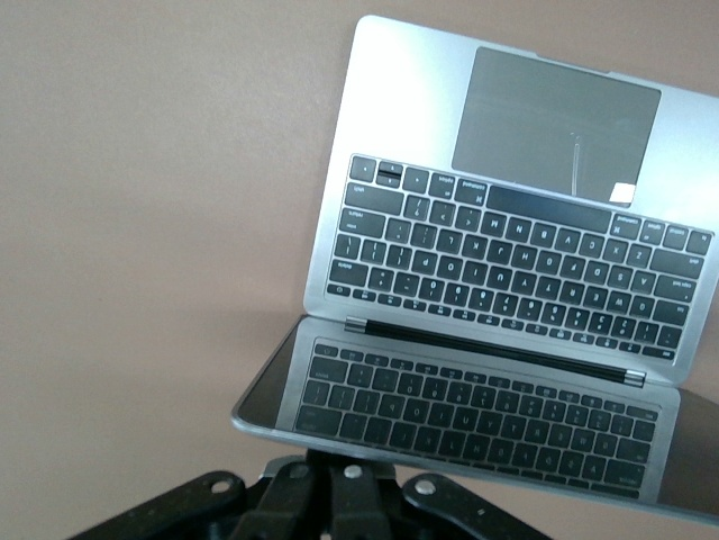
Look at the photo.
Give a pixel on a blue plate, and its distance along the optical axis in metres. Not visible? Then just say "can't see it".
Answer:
can't see it
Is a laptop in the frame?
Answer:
yes
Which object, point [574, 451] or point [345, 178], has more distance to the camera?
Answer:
point [345, 178]
